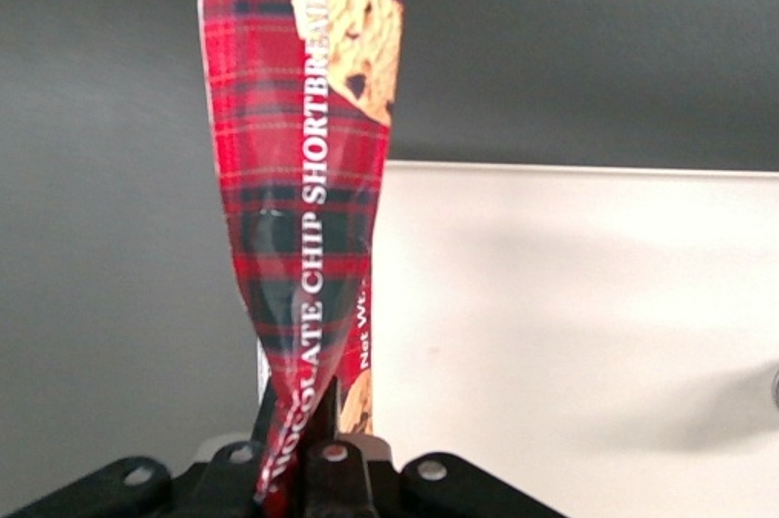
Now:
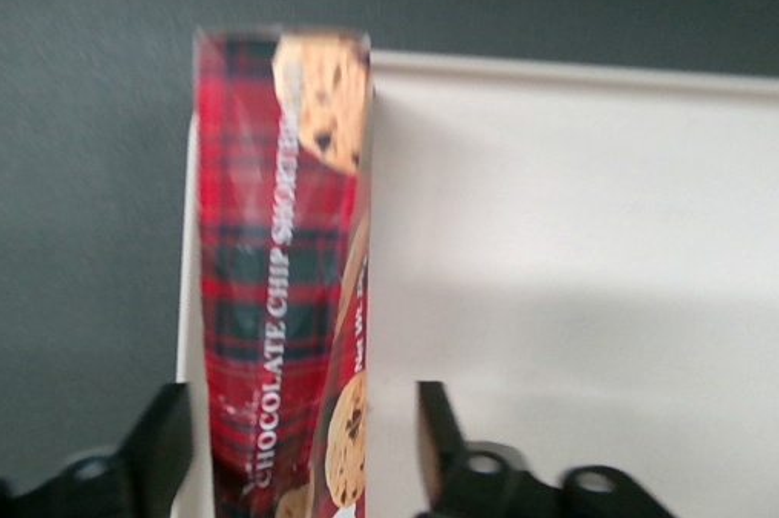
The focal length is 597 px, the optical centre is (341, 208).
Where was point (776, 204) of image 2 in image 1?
[657, 229]
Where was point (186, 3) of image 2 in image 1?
hidden
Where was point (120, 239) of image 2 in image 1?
hidden
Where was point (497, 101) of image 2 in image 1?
[501, 178]
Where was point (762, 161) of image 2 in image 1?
[649, 205]
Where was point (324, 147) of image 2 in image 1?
moved
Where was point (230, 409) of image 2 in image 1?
moved
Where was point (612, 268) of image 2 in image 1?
[565, 268]
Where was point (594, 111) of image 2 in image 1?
[555, 181]
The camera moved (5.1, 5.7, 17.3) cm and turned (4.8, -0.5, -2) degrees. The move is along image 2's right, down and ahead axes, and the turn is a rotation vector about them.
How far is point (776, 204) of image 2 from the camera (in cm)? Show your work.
Match in image 1: (657, 229)
Lens distortion: small
Without the rotation = (657, 229) rotated by (-4.8, 0.5, 2) degrees = (664, 291)
Disparity in x = 664 - 776 = -112 px
Pixels from centre = 664 - 341 = 323 px
Depth = (focal length * move right - pixels from centre * move ahead) / disparity = (597 * 5.1 - 323 * 17.3) / (-112) = (3044.7 - 5587.9) / (-112) = -2543.2 / (-112) = 22.7 cm
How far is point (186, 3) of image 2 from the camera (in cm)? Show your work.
Match in image 1: hidden, so can't triangulate
Depth: about 21.9 cm
